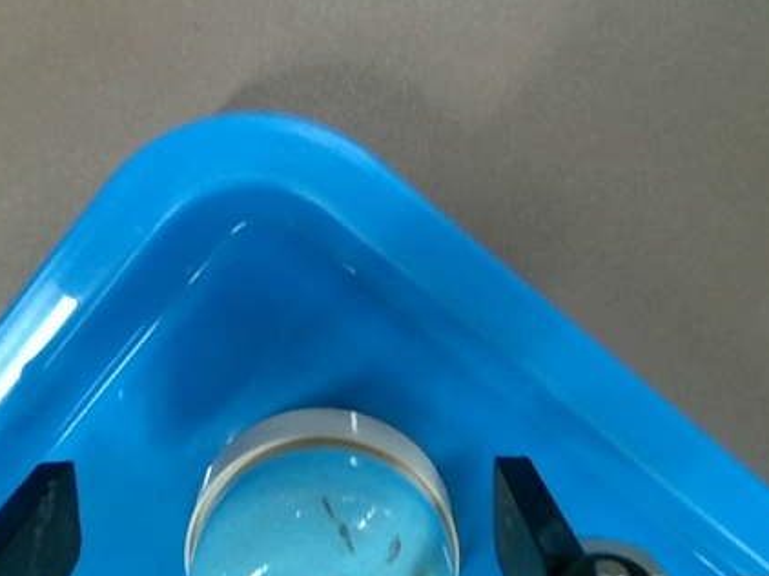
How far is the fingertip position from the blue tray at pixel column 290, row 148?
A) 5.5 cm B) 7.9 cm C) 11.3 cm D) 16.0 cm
B
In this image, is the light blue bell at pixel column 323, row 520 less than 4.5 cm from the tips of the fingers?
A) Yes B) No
A
